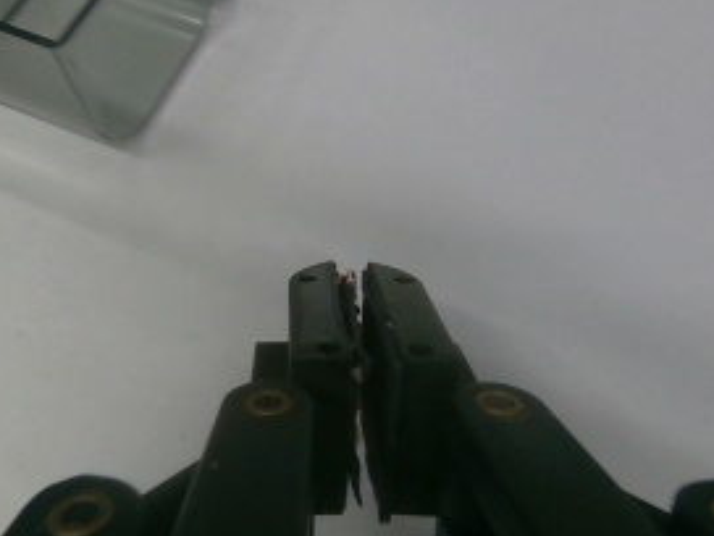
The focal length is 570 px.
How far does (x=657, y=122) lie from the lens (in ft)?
0.570

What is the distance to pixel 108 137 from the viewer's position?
0.477 feet

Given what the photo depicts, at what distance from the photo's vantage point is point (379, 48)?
0.177 metres

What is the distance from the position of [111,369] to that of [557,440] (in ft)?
0.346

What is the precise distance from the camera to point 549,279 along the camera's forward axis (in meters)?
0.152

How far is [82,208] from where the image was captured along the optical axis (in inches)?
5.82

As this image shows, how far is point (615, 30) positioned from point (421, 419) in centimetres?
16.1

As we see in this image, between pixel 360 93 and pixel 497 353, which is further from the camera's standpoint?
pixel 360 93

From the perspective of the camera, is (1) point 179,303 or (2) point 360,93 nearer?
(1) point 179,303

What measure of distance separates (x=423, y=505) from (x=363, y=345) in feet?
0.081

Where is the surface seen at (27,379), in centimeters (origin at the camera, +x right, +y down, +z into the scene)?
(-8.0, 2.7, 12.9)

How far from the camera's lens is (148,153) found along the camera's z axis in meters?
0.156

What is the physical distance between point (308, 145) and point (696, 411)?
0.117 metres

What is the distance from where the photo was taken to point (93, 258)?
14.3 centimetres

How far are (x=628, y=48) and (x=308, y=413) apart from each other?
168 millimetres

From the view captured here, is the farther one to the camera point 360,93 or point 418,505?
point 360,93

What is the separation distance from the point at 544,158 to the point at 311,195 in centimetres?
6.6

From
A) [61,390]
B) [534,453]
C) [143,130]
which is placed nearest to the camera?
[534,453]

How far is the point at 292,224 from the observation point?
0.151m

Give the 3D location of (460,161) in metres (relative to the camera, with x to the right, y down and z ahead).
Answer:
(0.028, -0.029, 0.163)

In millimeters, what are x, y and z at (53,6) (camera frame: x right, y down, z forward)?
(-95, -82, 171)

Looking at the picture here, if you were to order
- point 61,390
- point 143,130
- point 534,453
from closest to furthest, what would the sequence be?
1. point 534,453
2. point 61,390
3. point 143,130

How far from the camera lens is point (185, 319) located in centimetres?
13.9
